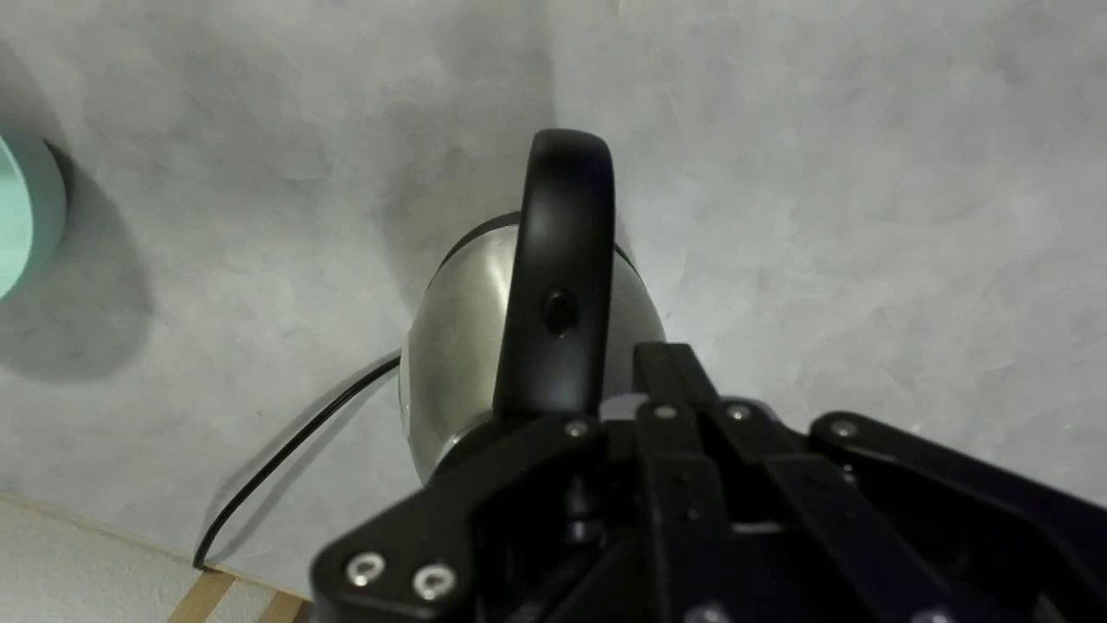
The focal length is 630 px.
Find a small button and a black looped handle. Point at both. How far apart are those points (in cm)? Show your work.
Small button: pixel (559, 312), depth ≈ 23.7 cm
Black looped handle: pixel (566, 199), depth ≈ 24.1 cm
Difference across the image ≈ 4.3 cm
Depth difference = 24.1 - 23.7 = 0.4 cm
Straight-line distance = sqrt(difference across the image^2 + depth difference^2) = sqrt(4.3^2 + 0.4^2) = 4.3 cm
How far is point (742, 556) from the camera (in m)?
0.086
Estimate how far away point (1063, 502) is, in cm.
9.9
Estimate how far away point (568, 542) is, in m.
0.122
